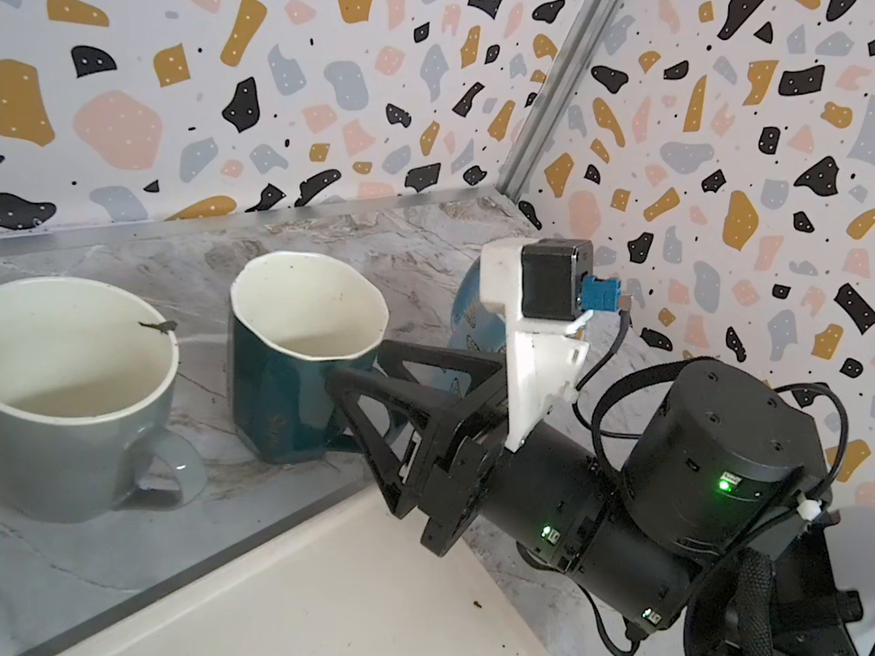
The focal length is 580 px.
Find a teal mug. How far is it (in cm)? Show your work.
Location: (308, 313)
Edges: (303, 461), (311, 253)
Size in the image = √((311 - 303)² + (461 - 253)²) = 208 px
Actual size ≈ 12.2 cm
Distance from the camera = focal length · actual size / size in the image = 580 · 12.2 / 208 = 34.0 cm
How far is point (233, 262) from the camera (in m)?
0.475
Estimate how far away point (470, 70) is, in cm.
64.0
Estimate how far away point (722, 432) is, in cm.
22.1
